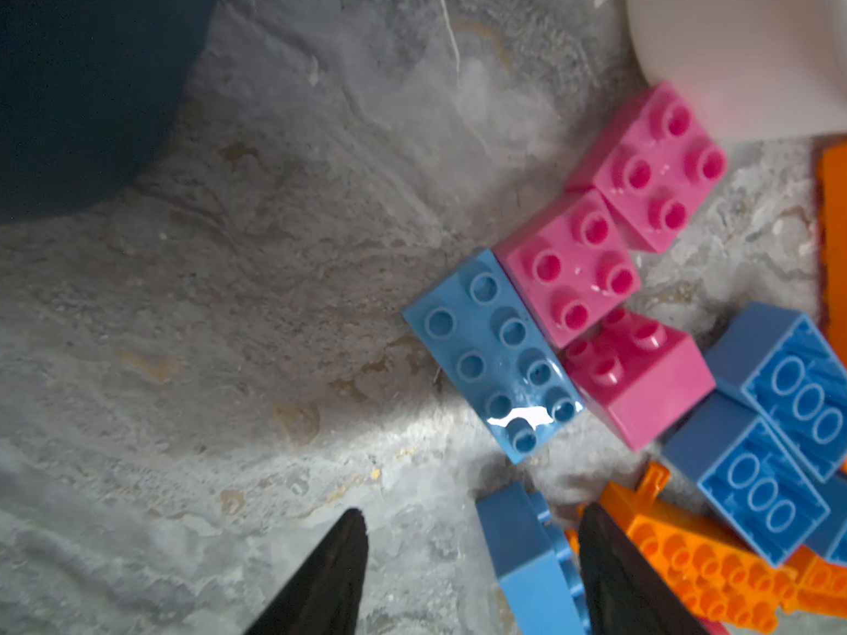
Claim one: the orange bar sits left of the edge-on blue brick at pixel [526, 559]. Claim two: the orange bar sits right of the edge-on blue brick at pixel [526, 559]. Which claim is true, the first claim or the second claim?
The second claim

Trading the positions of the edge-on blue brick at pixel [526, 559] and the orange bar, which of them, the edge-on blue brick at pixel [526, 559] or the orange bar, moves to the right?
The edge-on blue brick

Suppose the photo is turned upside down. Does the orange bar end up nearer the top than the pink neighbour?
Yes

